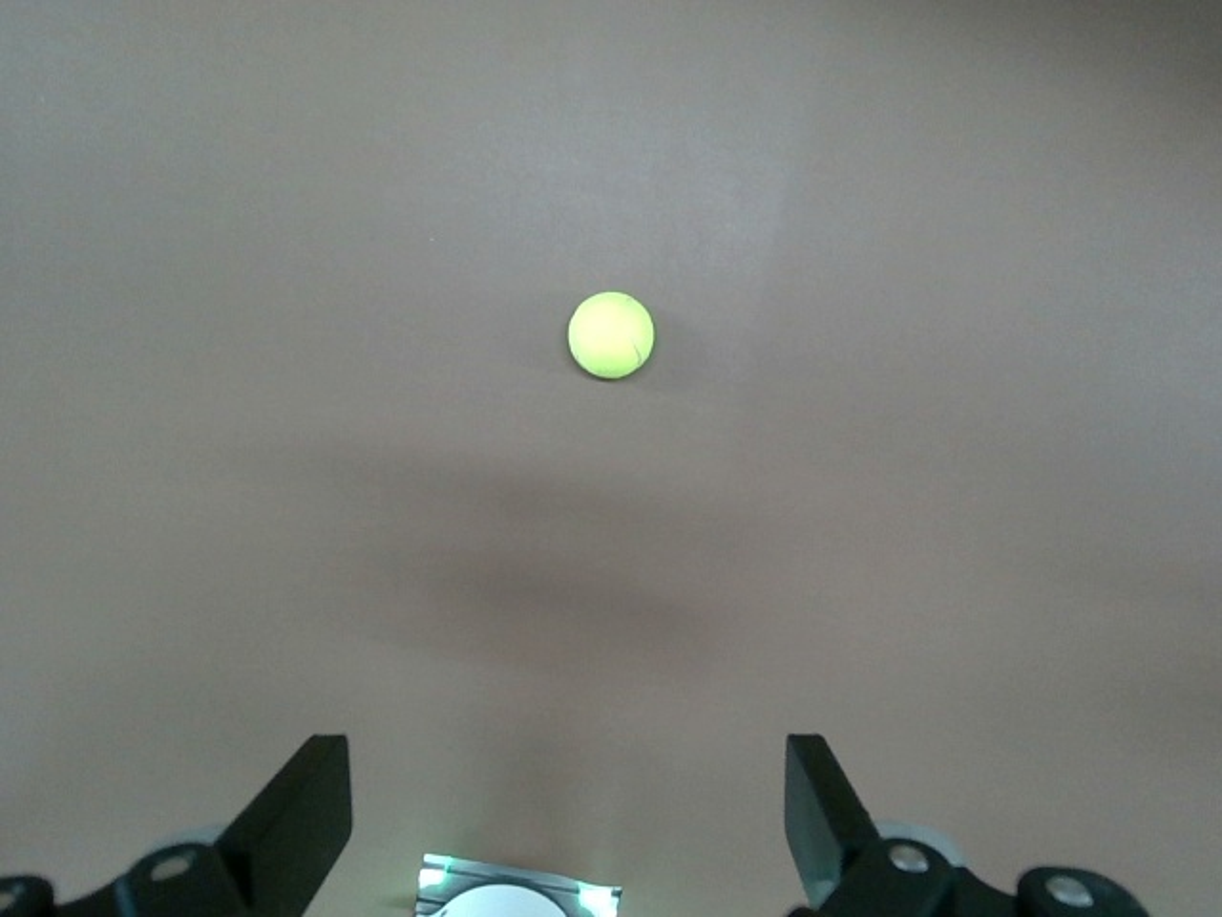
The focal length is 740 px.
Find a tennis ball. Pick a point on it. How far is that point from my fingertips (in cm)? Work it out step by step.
Where the fingertips would meet: pixel (570, 746), depth ≈ 16.4 cm
Tennis ball: pixel (611, 337), depth ≈ 55.7 cm
Ahead = object depth - fingertip depth = 55.7 - 16.4 = 39.3 cm
Right of the fingertips ≈ 0.7 cm
Down from the fingertips ≈ -16.0 cm
Straight-line distance = √(ahead² + right² + down²) = √(39.3² + 0.7² + (-16.0)²) = 42.4 cm
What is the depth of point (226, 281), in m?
0.598
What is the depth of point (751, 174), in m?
0.591
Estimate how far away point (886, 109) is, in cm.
58.3
